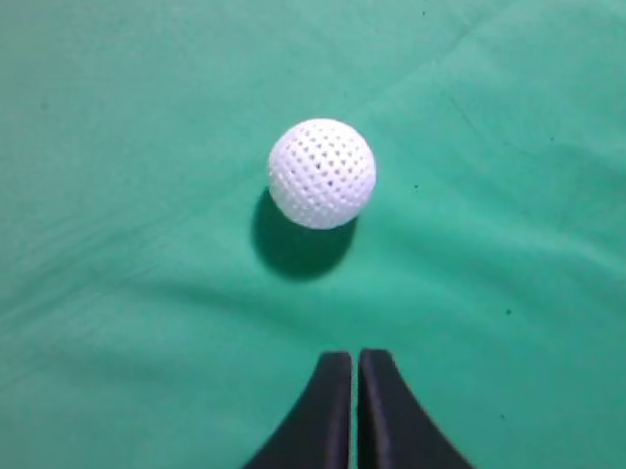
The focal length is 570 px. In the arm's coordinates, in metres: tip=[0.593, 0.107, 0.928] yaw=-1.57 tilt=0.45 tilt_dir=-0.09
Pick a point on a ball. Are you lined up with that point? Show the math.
Ball: pixel (322, 174)
Spot straight below the gripper: (342, 343)
Gap right in the image ≈ -0.009 m
Gap up in the image ≈ 0.062 m
Image right, in the arm's axes = (cos(yaw), sin(yaw)) = (cos(-1.57), sin(-1.57)) = (0.001, -1.000)
Image up, in the arm's axes = (-sin(yaw), cos(yaw)) = (1.000, 0.001)
Move = gap right × image right + gap up × image up = -0.009 × (0.001, -1.000) + 0.062 × (1.000, 0.001) = (0.062, 0.009) m
Target = tip + move = (0.593, 0.107) + (0.062, 0.009) = (0.655, 0.116) m
Distance to move = √(0.062² + 0.009²) = 0.063 m
Lined up (within 0.02 m)? 0.063 ≥ 0.02, so no
